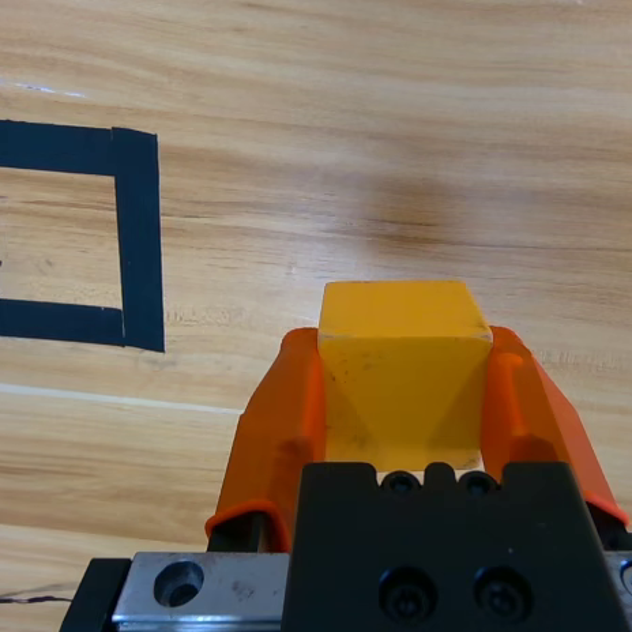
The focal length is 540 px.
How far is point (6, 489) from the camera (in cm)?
29.4
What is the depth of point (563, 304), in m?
0.24
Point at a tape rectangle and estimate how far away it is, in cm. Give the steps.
Location: (55, 234)
Edge pixels: (53, 125), (53, 338)
Size in the image = 338 − 125 = 213 px
Actual size ≈ 10.0 cm
Depth = focal length × actual size ÷ size in the image = 540 × 10.0 ÷ 213 = 25.4 cm
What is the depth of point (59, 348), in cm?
26.3
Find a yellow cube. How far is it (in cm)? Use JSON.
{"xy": [406, 367], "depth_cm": 12.9}
